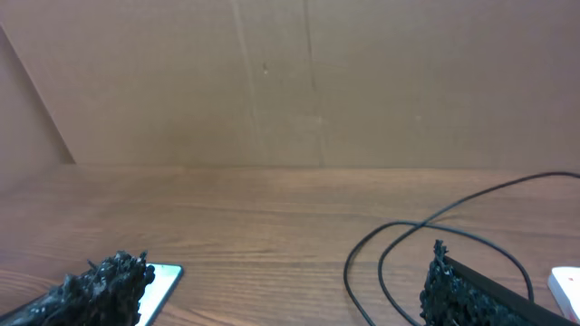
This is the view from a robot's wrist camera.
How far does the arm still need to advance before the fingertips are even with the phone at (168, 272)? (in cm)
About 26.7 cm.
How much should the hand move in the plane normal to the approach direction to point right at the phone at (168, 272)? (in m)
It's 0.186 m left and 0.272 m down in the gripper's frame.
